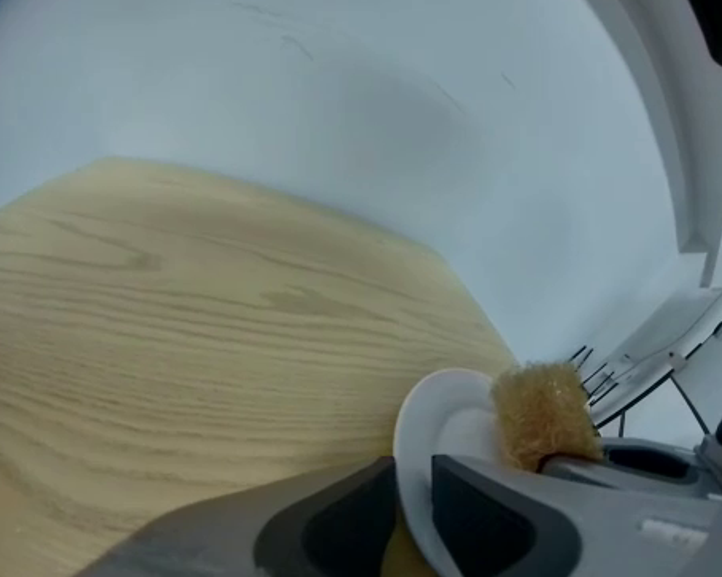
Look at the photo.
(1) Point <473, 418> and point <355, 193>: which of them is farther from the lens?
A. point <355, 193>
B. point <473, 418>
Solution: A
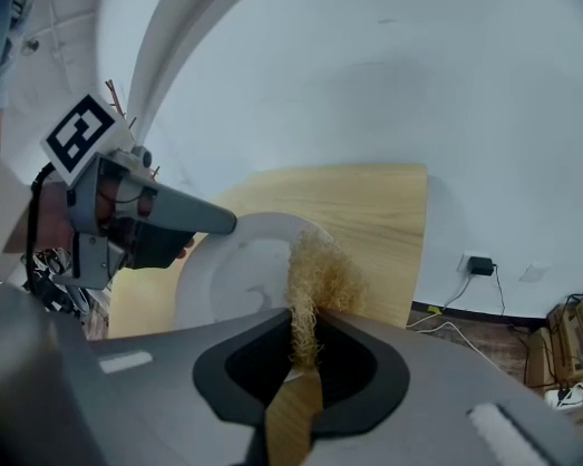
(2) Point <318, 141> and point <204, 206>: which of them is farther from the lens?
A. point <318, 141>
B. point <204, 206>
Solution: A
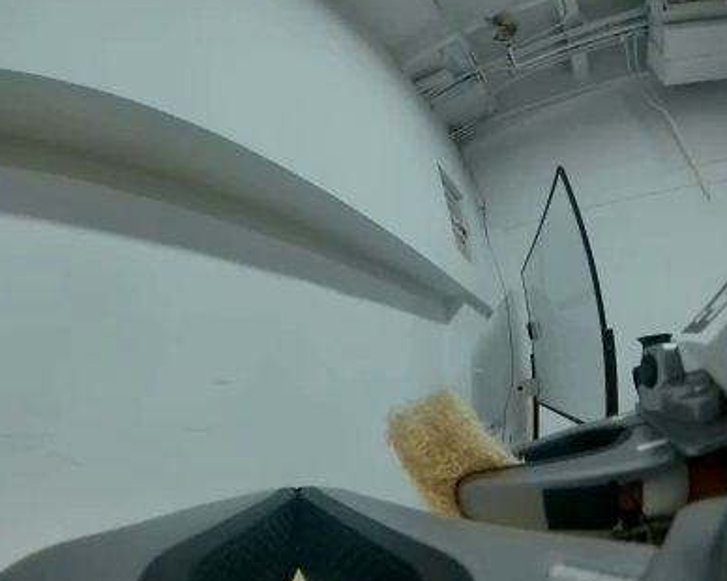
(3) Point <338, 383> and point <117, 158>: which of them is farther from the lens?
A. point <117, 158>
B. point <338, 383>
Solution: B
